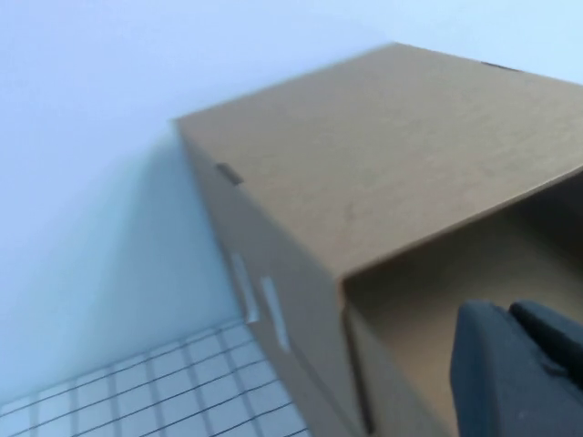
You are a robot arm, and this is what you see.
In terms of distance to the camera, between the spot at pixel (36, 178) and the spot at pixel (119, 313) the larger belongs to the spot at pixel (119, 313).
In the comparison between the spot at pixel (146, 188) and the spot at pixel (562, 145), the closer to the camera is the spot at pixel (562, 145).
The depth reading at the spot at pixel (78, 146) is 57.0 centimeters.
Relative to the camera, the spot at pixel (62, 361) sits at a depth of 68.3 centimeters.
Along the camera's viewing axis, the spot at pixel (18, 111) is 53.7 centimeters out.
